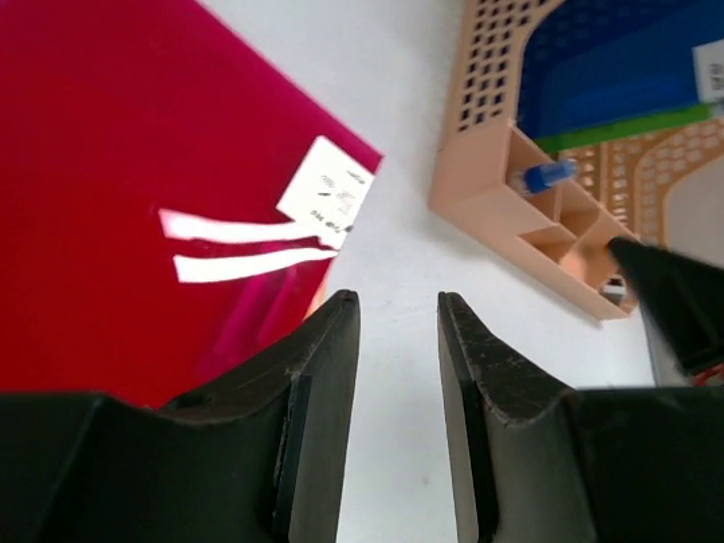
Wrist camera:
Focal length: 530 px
### Would the NumPy slice img[:, img.shape[1] // 2:] include the red notebook?
no

### Which way, right or left, should the robot turn its wrist to bring the red notebook to the middle of the picture?
left

